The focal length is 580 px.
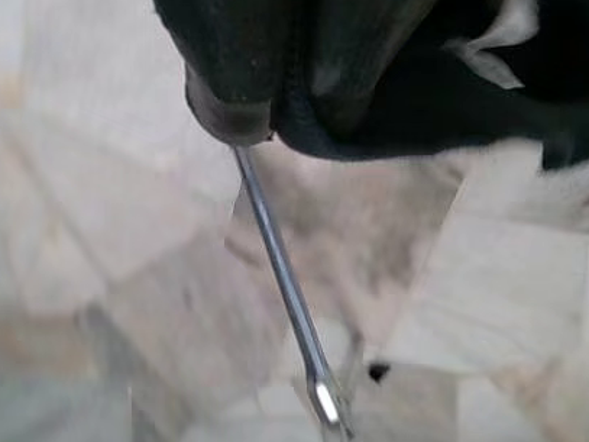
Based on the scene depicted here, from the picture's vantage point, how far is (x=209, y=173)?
773 mm

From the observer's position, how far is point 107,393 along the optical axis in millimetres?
963

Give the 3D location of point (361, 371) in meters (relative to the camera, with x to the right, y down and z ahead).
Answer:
(0.107, 0.243, 0.974)

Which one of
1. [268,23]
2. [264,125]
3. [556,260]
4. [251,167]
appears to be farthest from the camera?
[556,260]

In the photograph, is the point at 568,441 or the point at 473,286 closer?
the point at 473,286

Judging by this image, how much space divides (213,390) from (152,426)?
138mm

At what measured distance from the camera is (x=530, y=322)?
94.7 centimetres

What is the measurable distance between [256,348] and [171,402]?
0.608 feet

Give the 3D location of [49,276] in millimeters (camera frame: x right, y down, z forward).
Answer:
(-361, 81, 837)

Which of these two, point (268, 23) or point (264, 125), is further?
point (264, 125)

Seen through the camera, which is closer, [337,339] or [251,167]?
[251,167]

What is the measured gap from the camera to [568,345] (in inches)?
38.51

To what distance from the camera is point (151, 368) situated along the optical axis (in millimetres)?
941

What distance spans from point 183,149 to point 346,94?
69.9 cm

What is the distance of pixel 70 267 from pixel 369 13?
0.845 metres

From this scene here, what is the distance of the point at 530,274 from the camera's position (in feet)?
2.949

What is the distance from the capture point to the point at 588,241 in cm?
87.9

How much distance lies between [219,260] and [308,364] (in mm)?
303

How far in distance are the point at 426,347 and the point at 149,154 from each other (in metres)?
0.532

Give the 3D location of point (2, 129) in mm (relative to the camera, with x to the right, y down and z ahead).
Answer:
(-380, -119, 720)

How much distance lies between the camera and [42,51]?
67.2 centimetres

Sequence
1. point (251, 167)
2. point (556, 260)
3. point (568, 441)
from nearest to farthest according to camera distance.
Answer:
point (251, 167) < point (556, 260) < point (568, 441)

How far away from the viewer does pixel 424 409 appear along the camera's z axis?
40.55 inches
